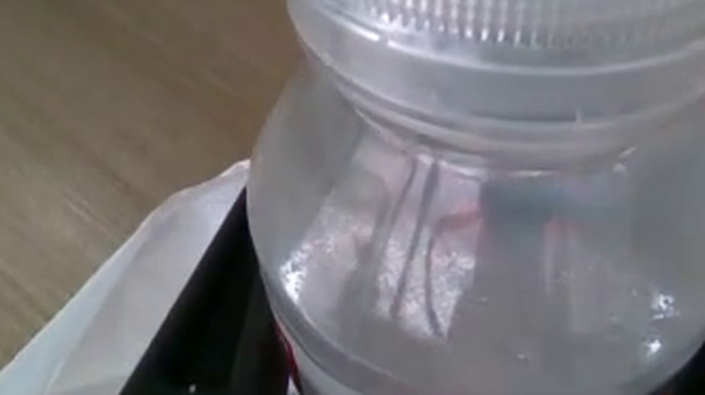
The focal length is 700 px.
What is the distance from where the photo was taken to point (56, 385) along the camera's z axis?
0.224m

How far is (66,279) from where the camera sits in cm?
24.8

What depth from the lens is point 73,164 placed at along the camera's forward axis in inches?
10.90

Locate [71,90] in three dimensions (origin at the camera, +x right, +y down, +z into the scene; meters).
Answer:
(-0.117, -0.045, 0.300)

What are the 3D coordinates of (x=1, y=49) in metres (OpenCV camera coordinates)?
(-0.153, -0.064, 0.315)

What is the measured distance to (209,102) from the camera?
29.2cm

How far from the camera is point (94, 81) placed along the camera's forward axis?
302mm

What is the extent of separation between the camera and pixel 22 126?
0.289 meters

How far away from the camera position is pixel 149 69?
30.5cm

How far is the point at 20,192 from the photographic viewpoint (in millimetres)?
271

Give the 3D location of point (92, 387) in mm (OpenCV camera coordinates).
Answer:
(-81, 60, 223)

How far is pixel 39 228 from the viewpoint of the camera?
26.1 centimetres
